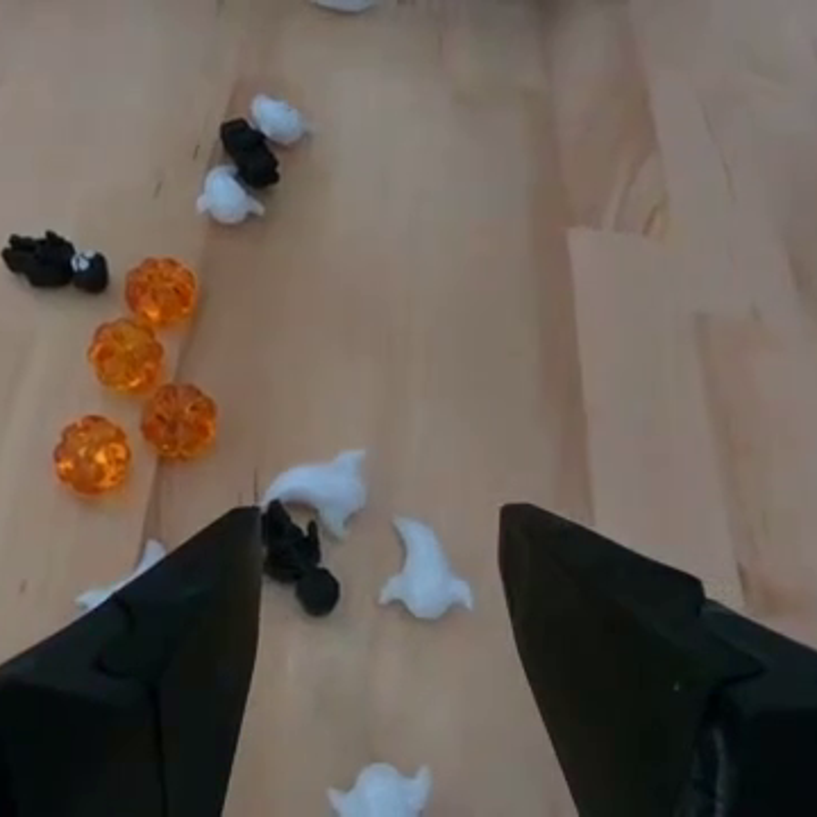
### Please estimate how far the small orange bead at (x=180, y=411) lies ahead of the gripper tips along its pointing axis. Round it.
Around 12 cm to go.

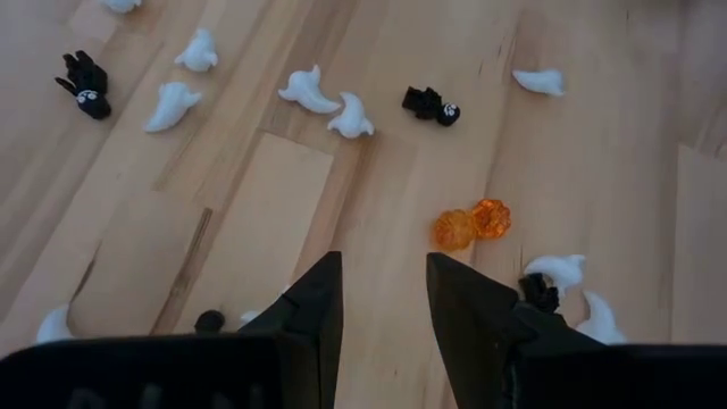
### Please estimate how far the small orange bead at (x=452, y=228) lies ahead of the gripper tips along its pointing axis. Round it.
Around 9 cm to go.

